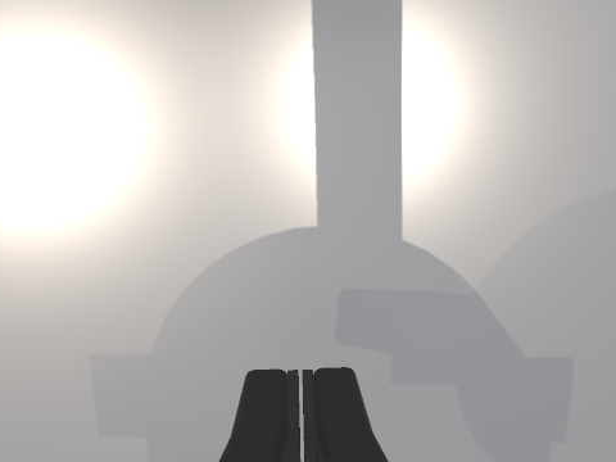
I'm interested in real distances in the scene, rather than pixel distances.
- the spot at column 89, row 350 → the spot at column 270, row 258 length: 0.056 meters
- the spot at column 496, row 171 camera range: 0.187 meters
- the spot at column 89, row 350 depth: 0.207 meters
- measured distance the spot at column 17, row 385 to the spot at column 100, row 321: 0.031 meters
